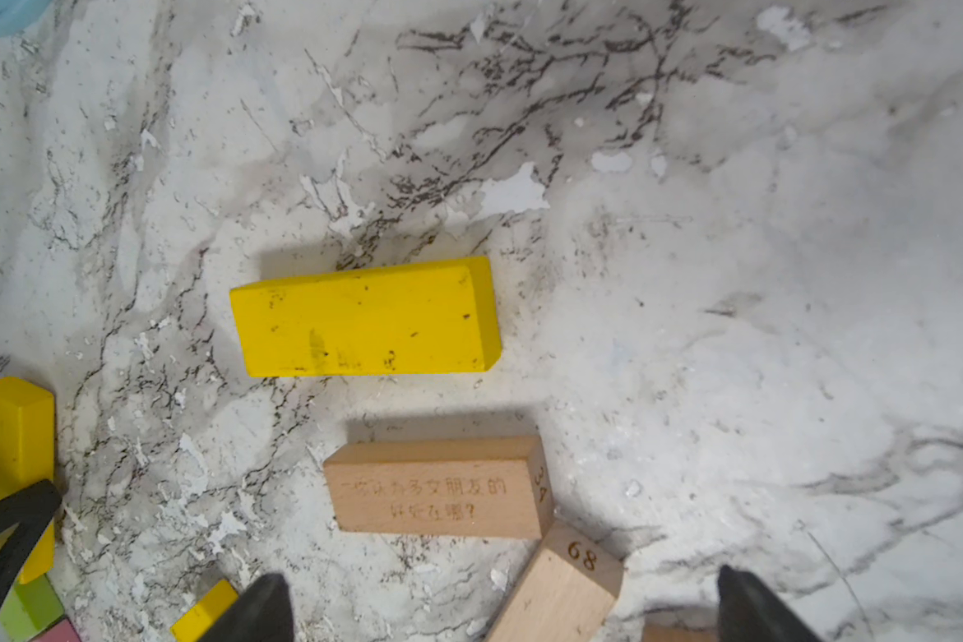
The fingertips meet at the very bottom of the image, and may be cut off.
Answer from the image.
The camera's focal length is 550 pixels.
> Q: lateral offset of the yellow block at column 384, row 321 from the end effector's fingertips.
33 mm left.
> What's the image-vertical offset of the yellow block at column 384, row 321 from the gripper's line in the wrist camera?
7 mm up.
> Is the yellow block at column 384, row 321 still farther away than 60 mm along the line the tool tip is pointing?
Yes.
